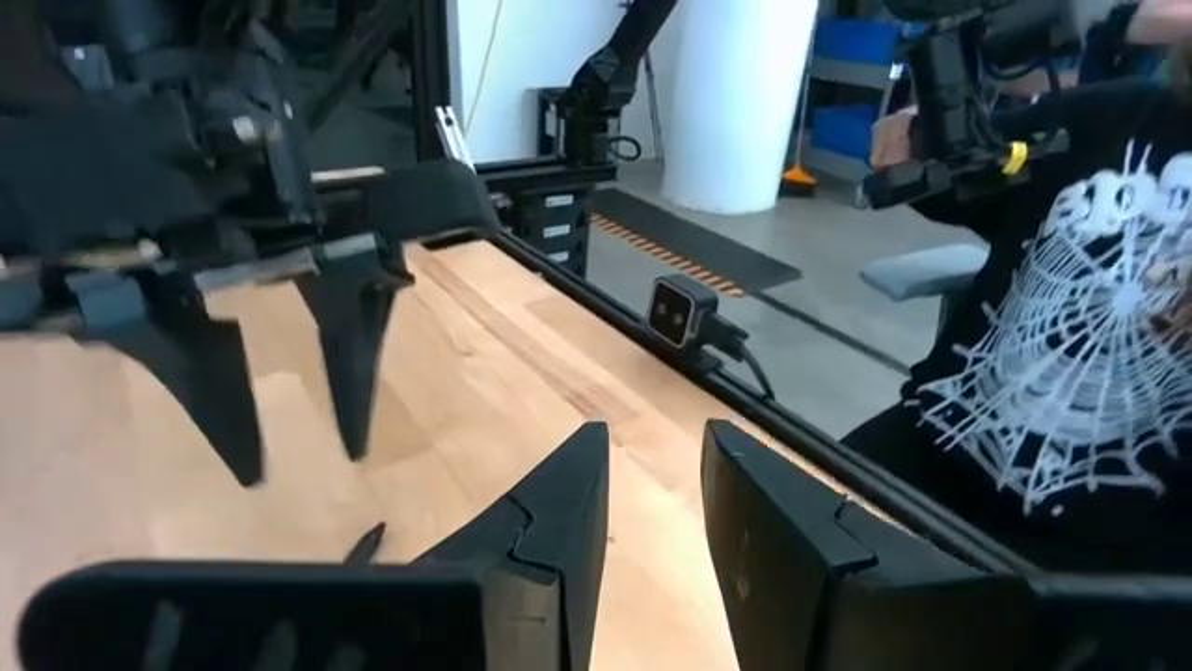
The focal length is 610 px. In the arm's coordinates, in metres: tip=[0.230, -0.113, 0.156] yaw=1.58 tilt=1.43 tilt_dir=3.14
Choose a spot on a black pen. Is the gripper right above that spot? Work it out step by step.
Black pen: pixel (369, 537)
Going straight down, the gripper lands: below the picture
Offset right in the picture ≈ -0.116 m
Offset up in the picture ≈ 0.131 m
Picture right, in the arm's axes = (cos(yaw), sin(yaw)) = (cos(1.58), sin(1.58)) = (-0.009, 1.000)
Picture up, in the arm's axes = (-sin(yaw), cos(yaw)) = (-1.000, -0.009)
Move = offset right * picture right + offset up * picture up = -0.116 * (-0.009, 1.000) + 0.131 * (-1.000, -0.009) = (-0.130, -0.117) m
Goal = tip + move = (0.230, -0.113) + (-0.130, -0.117) = (0.100, -0.230) m
Distance to move = sqrt((-0.130)^2 + (-0.117)^2) = 0.175 m
Lined up (within 0.02 m)? 0.175 >= 0.02, so no
